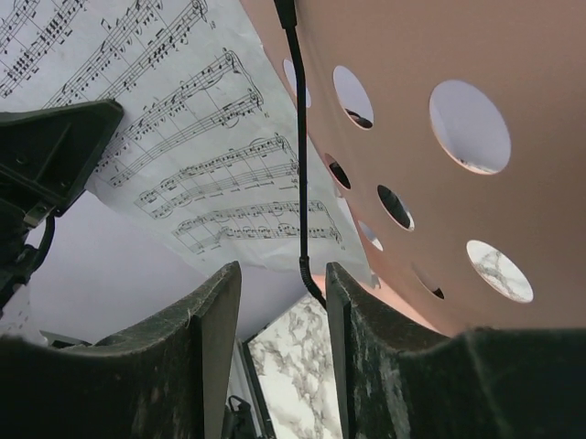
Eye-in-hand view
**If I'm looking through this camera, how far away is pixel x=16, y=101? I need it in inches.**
9.1 in

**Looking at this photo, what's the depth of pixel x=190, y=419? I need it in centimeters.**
7.8 cm

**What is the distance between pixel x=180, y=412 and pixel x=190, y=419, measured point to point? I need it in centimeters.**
0.8 cm

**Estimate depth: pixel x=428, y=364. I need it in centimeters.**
4.0 cm

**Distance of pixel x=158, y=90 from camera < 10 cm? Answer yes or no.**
no

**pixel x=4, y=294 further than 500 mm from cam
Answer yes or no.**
no

